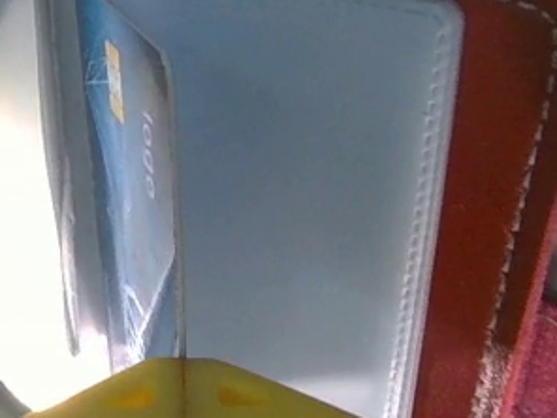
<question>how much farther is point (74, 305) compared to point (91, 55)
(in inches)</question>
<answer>Roughly 1.5 inches farther from the camera.</answer>
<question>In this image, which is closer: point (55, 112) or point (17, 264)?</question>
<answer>Point (55, 112) is in front.</answer>
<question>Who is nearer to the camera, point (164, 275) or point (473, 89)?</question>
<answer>It's point (473, 89).</answer>
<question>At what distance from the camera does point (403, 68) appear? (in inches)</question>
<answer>Depth: 3.7 inches.</answer>
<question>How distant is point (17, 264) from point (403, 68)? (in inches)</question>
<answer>Around 4.4 inches.</answer>
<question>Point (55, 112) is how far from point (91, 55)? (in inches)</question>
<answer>I'd say 0.7 inches.</answer>
